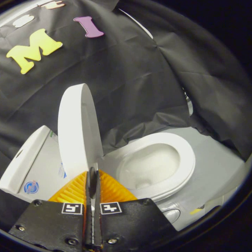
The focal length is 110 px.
measured depth of the surface at (115, 75) (mm)	853
the surface at (70, 199) range from camera (mm)	66
depth to the surface at (145, 133) (mm)	1253
the surface at (115, 88) depth (from camera) (mm)	918
farther of the surface at (118, 64) and the surface at (143, 129)	surface at (143, 129)
